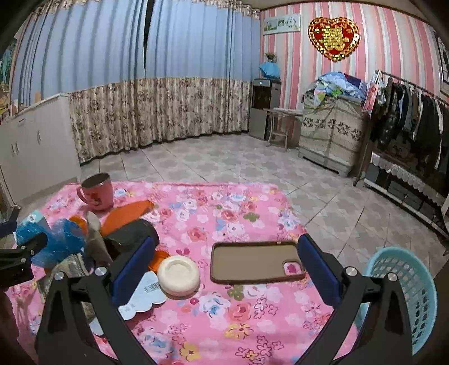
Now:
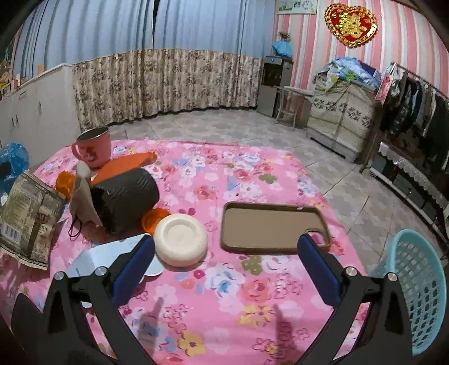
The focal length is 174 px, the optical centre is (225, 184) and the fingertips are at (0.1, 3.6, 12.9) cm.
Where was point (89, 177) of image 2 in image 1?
[100, 227]
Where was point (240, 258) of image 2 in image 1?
[226, 288]
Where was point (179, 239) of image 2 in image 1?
[178, 275]
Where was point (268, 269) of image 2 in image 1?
[249, 296]
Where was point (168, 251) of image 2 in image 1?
[170, 285]
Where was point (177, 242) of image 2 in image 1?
[176, 277]
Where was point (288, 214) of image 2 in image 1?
[269, 248]
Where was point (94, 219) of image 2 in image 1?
[107, 260]
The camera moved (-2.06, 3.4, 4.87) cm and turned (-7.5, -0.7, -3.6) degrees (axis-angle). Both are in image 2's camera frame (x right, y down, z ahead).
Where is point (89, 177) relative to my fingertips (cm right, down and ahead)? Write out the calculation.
In image 1: (100, 227)
Lens distortion: too large to triangulate
Depth by eye ≈ 15.5 cm
Right of the camera ≈ -15.8 cm
Down from the camera ≈ -0.8 cm
From the fingertips = (right, down, depth) − fingertips = (-15.8, -0.8, 15.5) − (0.1, 3.6, 12.9) = (-15.9, -4.4, 2.6) cm
Between the fingers? no
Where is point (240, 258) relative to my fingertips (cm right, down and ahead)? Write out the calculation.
In image 1: (226, 288)
Lens distortion: too large to triangulate
Depth by eye ≈ 17.8 cm
Right of the camera ≈ 1.6 cm
Down from the camera ≈ 8.1 cm
From the fingertips = (right, down, depth) − fingertips = (1.6, 8.1, 17.8) − (0.1, 3.6, 12.9) = (1.5, 4.5, 4.9) cm
Between the fingers? no
